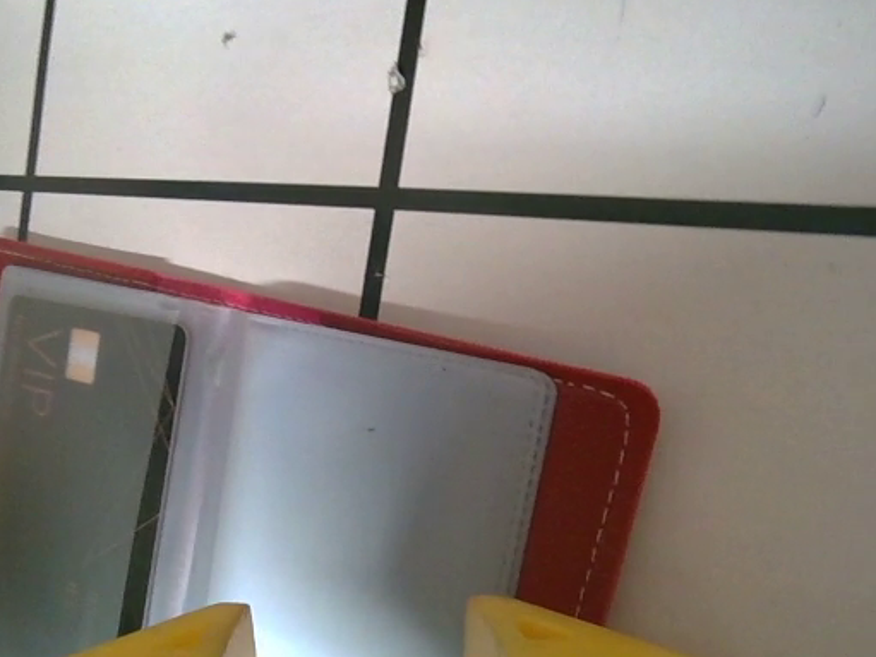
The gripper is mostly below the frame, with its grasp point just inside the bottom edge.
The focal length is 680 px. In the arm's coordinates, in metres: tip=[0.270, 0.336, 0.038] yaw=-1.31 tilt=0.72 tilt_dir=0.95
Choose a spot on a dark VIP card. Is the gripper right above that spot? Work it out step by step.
Dark VIP card: pixel (71, 494)
Spot straight below the gripper: (423, 599)
Gap right in the picture ≈ -0.078 m
Gap up in the picture ≈ 0.016 m
Picture right, in the arm's axes = (cos(yaw), sin(yaw)) = (cos(-1.31), sin(-1.31)) = (0.258, -0.966)
Picture up, in the arm's axes = (-sin(yaw), cos(yaw)) = (0.966, 0.258)
Move = gap right · picture right + gap up · picture up = -0.078 · (0.258, -0.966) + 0.016 · (0.966, 0.258) = (-0.005, 0.079) m
Goal = tip + move = (0.270, 0.336) + (-0.005, 0.079) = (0.265, 0.415) m
Distance to move = √((-0.005)² + 0.079²) = 0.079 m
Lined up (within 0.02 m)? 0.079 ≥ 0.02, so no
